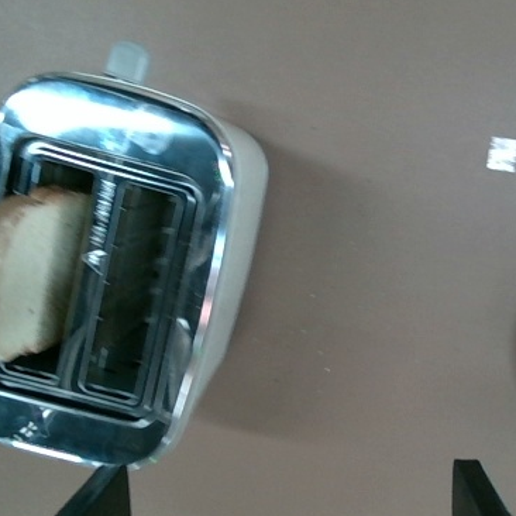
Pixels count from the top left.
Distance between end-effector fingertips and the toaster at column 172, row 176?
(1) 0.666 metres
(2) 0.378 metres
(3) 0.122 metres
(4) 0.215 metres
4

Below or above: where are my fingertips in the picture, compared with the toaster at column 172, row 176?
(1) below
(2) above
1

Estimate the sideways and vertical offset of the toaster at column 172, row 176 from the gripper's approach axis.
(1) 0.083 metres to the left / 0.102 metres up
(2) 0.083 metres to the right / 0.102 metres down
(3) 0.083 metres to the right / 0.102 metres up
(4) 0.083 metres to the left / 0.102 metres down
1

